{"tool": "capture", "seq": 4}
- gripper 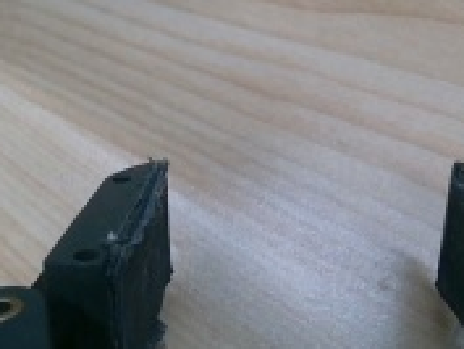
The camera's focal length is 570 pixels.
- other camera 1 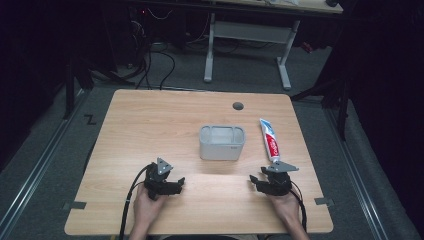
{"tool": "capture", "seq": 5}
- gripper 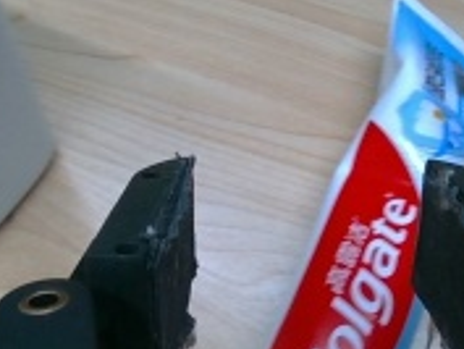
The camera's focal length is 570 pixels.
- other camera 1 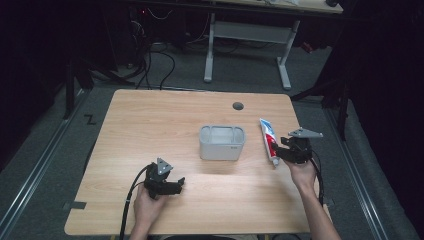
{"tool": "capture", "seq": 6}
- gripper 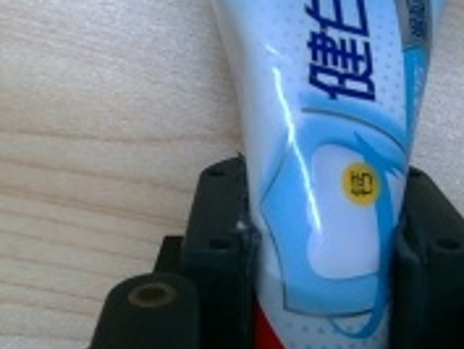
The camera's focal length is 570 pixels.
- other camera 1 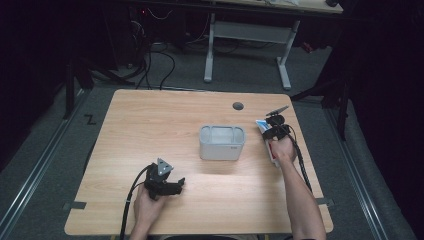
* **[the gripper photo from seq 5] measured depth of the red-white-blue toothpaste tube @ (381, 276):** 15.8 cm
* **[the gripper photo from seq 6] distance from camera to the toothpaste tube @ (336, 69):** 8.0 cm
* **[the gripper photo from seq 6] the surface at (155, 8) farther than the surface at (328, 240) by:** 4.7 cm
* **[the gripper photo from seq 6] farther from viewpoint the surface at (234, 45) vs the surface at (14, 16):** The surface at (14, 16)
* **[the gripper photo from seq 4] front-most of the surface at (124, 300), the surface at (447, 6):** The surface at (124, 300)
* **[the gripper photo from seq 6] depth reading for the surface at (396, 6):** 8.3 cm
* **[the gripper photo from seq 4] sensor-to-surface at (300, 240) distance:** 11.5 cm
